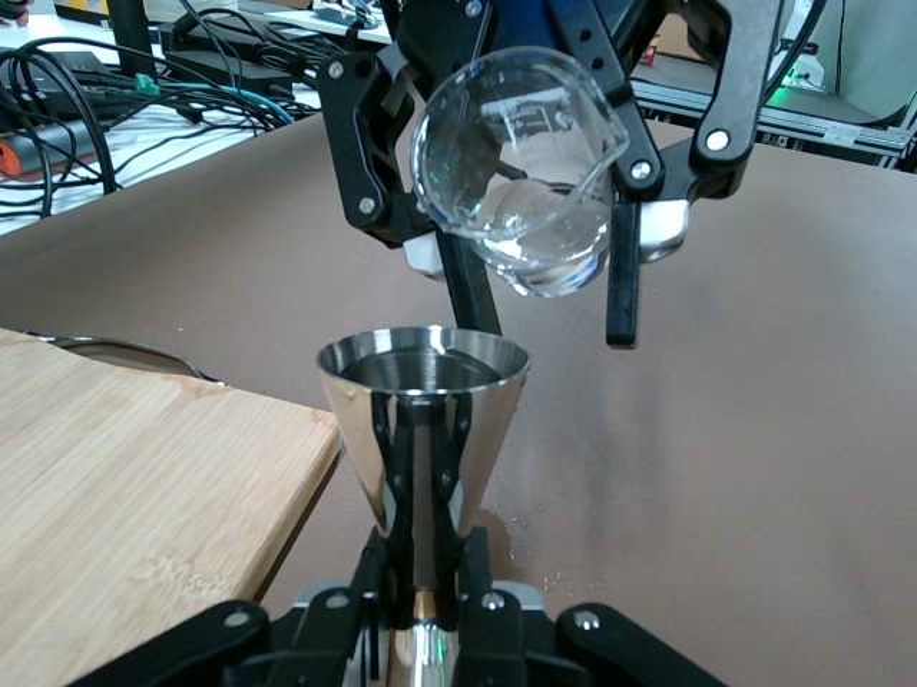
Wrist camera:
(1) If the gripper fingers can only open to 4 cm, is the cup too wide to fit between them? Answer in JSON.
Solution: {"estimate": true}
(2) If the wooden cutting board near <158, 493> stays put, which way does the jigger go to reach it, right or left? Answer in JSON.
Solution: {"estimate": "left"}
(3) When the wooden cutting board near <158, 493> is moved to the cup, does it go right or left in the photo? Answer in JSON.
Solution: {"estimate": "right"}
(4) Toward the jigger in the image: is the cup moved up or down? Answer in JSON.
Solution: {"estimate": "down"}
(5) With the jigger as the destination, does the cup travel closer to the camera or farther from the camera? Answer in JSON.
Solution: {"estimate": "closer"}
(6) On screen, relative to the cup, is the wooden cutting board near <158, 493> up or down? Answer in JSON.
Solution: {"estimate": "down"}
